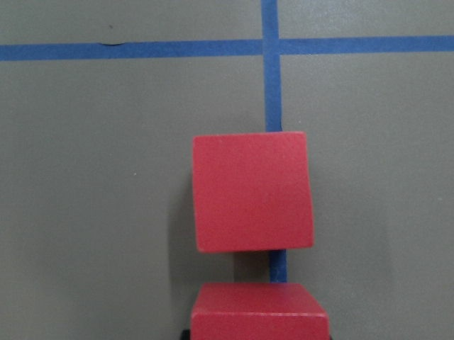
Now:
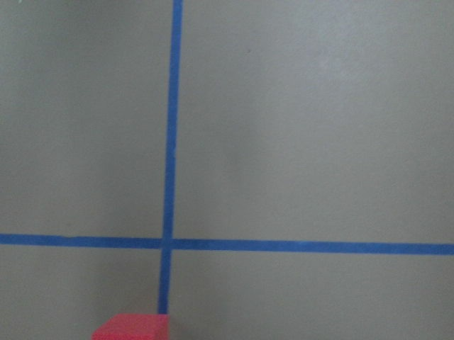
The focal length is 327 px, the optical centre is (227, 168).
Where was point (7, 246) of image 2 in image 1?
[8, 66]
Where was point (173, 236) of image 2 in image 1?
[279, 36]
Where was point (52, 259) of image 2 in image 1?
[84, 82]
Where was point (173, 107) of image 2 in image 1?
out of view
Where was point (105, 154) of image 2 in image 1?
out of view
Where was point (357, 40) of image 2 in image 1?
out of view
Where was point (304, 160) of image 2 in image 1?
out of view
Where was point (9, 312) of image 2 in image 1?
[17, 168]
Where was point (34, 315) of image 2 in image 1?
[59, 169]
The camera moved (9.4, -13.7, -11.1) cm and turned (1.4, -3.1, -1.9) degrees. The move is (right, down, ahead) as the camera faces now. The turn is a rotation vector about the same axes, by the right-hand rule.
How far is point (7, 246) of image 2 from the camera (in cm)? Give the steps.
Same point in image 1: (8, 66)
Lens distortion: small
Corrected for the turn = (8, 66) rotated by (-1.4, 3.1, 1.9) degrees = (37, 71)
Shift in y = 71 − 246 = -175 px
Pixels from centre = 71 − 168 = -97 px
Depth = (focal length × move down − pixels from centre × move ahead) / shift = (327 × (-13.7) − (-97) × (-11.1)) / (-175) = (-4479.9 − 1076.7) / (-175) = -5556.6 / (-175) = 31.8 cm
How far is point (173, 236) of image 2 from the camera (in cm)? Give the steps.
Same point in image 1: (279, 36)
Lens distortion: small
Corrected for the turn = (279, 36) rotated by (-1.4, 3.1, 1.9) degrees = (301, 46)
Shift in y = 46 − 236 = -190 px
Pixels from centre = 46 − 168 = -122 px
Depth = (focal length × move down − pixels from centre × move ahead) / shift = (327 × (-13.7) − (-122) × (-11.1)) / (-190) = (-4479.9 − 1354.2) / (-190) = -5834.1 / (-190) = 30.7 cm
